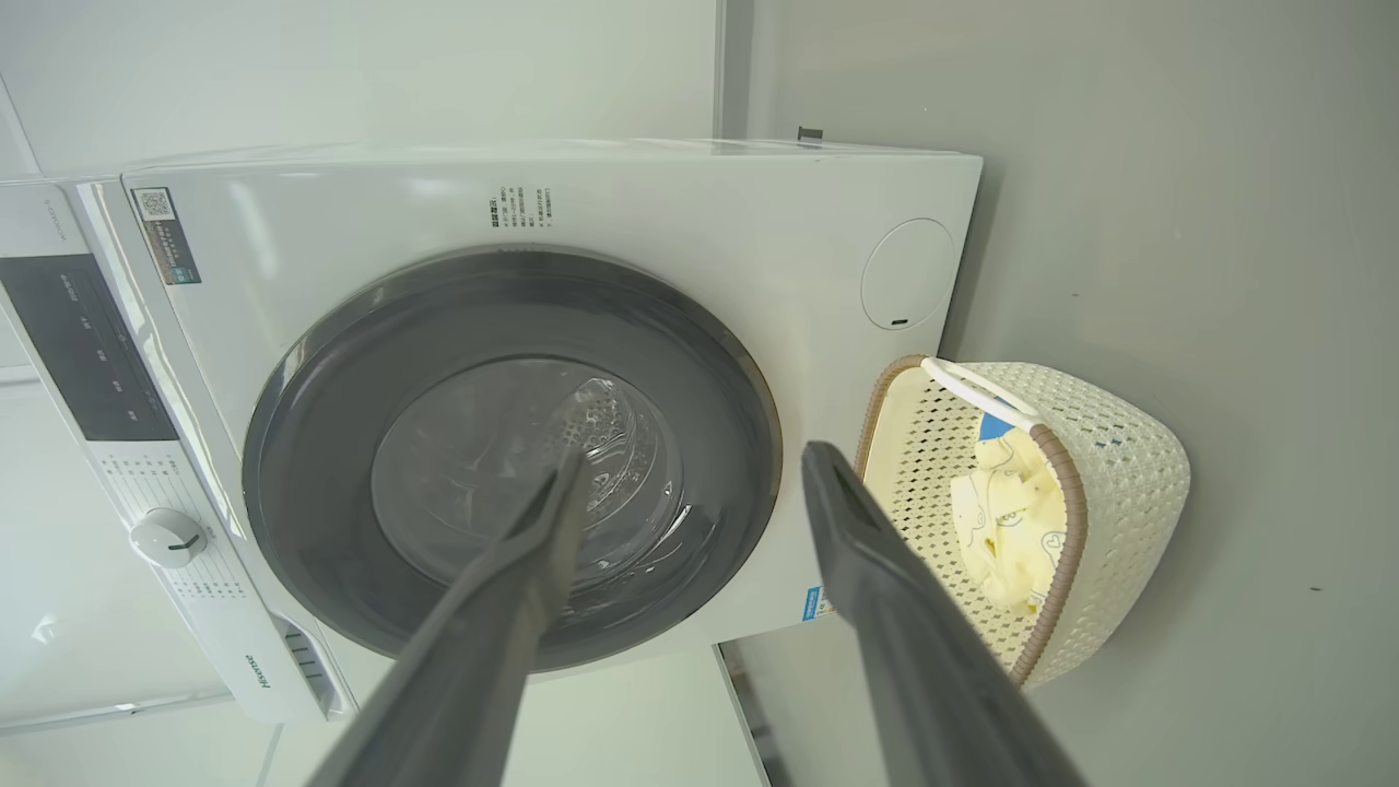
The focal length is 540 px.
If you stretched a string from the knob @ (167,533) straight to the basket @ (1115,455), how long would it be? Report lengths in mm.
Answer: 722 millimeters
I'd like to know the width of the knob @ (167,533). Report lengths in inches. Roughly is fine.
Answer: 2 inches
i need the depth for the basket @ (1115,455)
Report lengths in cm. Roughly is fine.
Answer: 35 centimeters
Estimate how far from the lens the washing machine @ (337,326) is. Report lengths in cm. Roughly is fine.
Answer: 37 centimeters
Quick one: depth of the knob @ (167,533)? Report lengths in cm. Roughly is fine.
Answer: 44 centimeters
